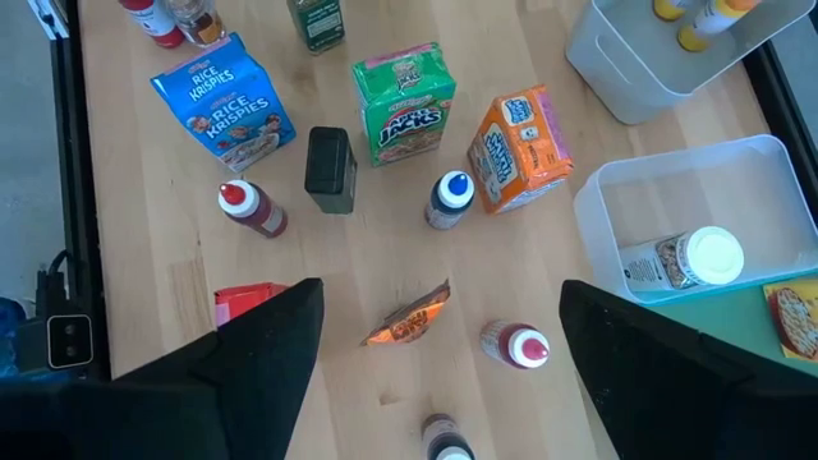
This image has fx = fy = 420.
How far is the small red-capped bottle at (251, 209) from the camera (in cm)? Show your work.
True size ~ 3.1 cm
Endpoints: (244, 224), (261, 190)
Size in the image = sqrt((261 - 244)**2 + (224 - 190)**2) = 38 px
Depth = focal length * true size / size in the image = 420 * 3.1 / 38 = 34.3 cm
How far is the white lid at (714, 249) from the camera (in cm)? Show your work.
True size ~ 4.4 cm
Endpoints: (714, 226), (714, 284)
Size in the image = 284 - 226 = 58 px
Depth = focal length * true size / size in the image = 420 * 4.4 / 58 = 31.9 cm
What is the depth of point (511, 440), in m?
0.38
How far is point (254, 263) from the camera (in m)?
0.40
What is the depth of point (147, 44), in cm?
44.3
